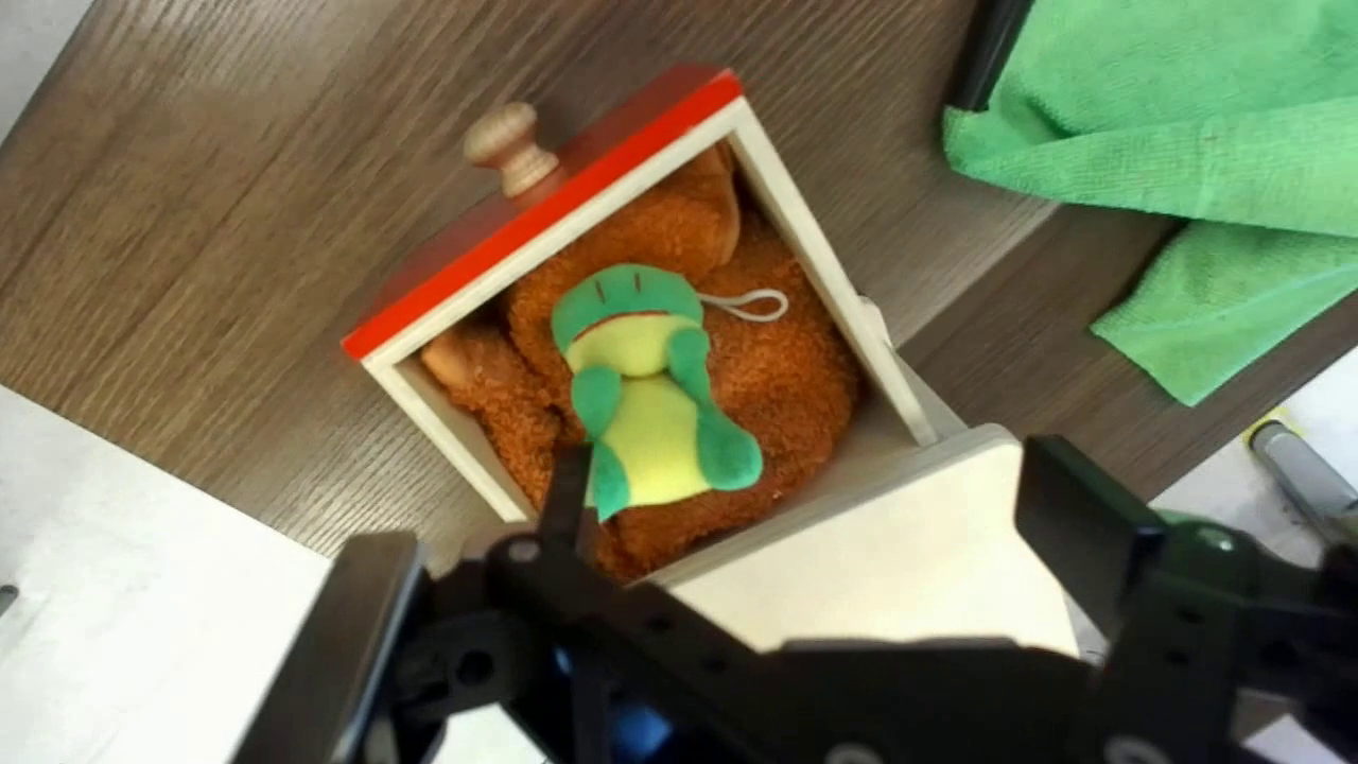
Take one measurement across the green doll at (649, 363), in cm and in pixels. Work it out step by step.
Physical size ~ 6.1 cm
Edges: (626, 264), (681, 499)
Size in pixels = sqrt((681 - 626)**2 + (499 - 264)**2) = 241 px
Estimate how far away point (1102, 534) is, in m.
0.134
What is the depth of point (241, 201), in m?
0.255
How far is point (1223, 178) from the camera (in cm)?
24.8
